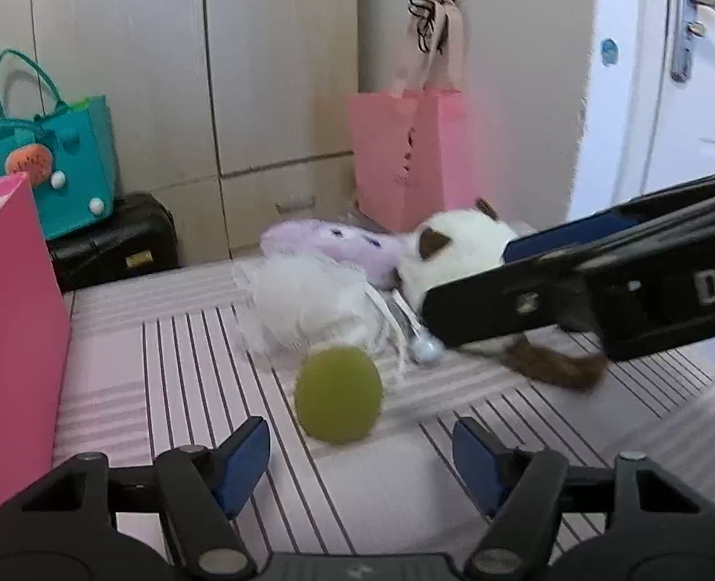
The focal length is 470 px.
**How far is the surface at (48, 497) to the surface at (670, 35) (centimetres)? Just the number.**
75.4

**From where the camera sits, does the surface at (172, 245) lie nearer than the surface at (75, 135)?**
no

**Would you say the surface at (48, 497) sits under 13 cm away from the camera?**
yes

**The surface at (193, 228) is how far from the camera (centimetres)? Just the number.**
101.1

